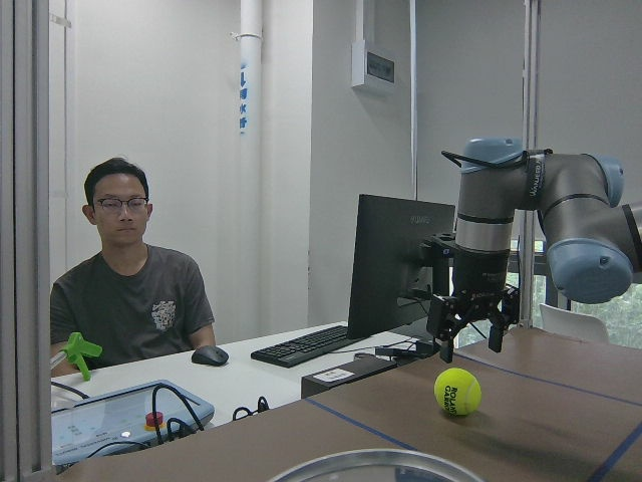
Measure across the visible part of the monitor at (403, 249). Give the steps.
Actual size ≈ 31.7 cm
Endpoints: (396, 327), (408, 199)
Size in the image = √((408 - 396)² + (327 - 199)²) = 129 px
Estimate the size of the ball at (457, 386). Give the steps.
Actual size ≈ 6.8 cm
Endpoints: (457, 368), (457, 415)
Size in the image = 415 - 368 = 47 px
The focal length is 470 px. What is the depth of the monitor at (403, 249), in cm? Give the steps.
Depth = focal length × actual size / size in the image = 470 × 31.7 / 129 = 115.5 cm
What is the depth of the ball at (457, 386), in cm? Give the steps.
Depth = focal length × actual size / size in the image = 470 × 6.8 / 47 = 68.0 cm
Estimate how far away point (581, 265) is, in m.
0.481
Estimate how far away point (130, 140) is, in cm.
229.3
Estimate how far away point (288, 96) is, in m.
2.422
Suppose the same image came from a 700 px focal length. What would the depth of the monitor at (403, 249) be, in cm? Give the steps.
Depth = focal length × actual size / size in the image = 700 × 31.7 / 129 = 172.0 cm
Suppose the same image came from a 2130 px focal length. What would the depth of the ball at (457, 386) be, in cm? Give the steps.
Depth = focal length × actual size / size in the image = 2130 × 6.8 / 47 = 308.2 cm
